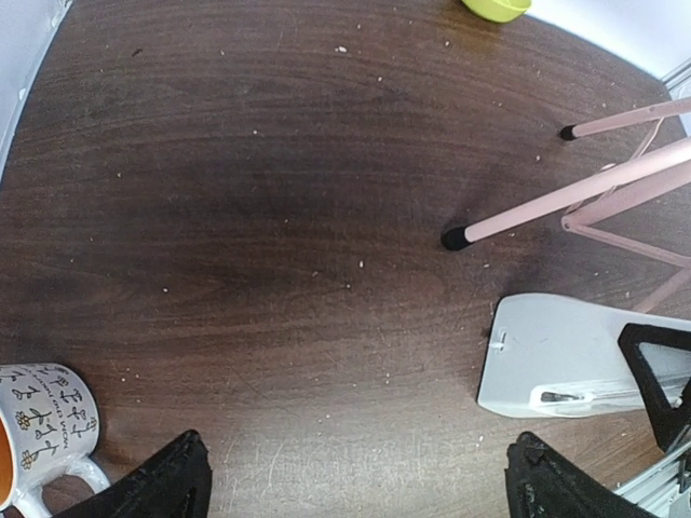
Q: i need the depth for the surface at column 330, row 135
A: 319 mm.
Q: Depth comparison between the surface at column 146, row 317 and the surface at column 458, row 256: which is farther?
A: The surface at column 458, row 256.
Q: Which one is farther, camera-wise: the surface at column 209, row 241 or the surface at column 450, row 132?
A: The surface at column 450, row 132.
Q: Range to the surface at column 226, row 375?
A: 261 mm.
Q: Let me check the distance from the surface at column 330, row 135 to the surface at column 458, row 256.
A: 161 mm.
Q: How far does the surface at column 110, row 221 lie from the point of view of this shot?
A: 261 mm.
